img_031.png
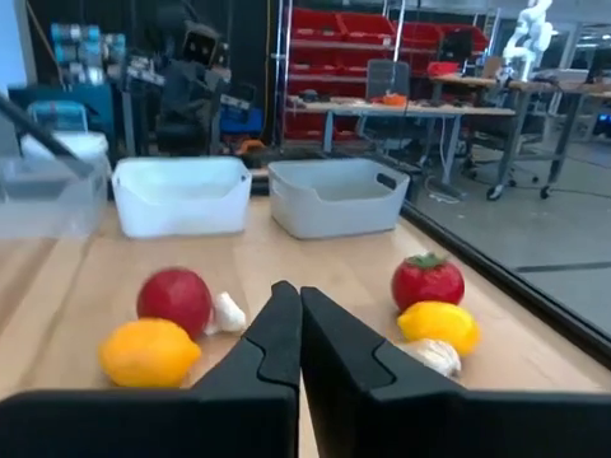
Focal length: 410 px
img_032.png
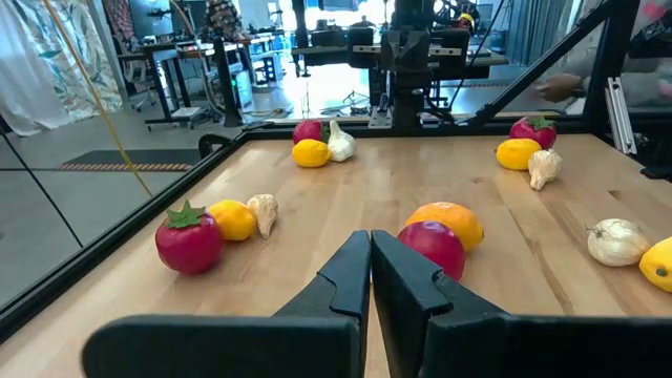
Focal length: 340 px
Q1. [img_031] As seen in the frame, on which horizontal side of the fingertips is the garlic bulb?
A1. Right.

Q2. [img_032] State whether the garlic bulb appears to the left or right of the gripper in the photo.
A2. Right.

